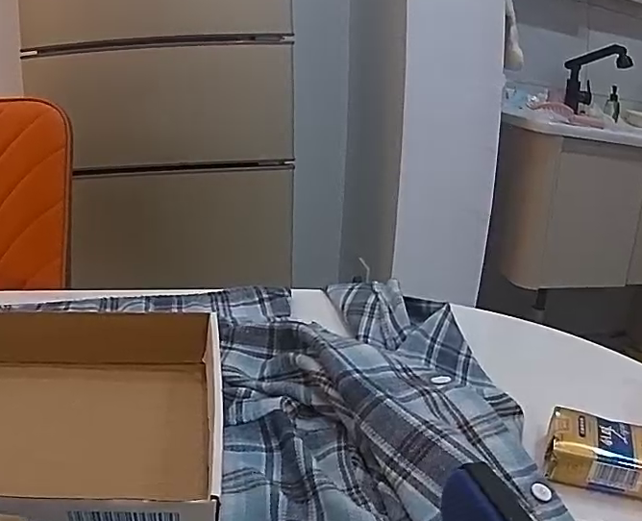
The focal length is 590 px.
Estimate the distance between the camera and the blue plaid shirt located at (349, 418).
0.334 m

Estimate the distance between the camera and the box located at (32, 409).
0.336 m

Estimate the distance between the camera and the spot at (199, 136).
1.105 m

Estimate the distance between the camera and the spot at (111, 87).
1.036 m

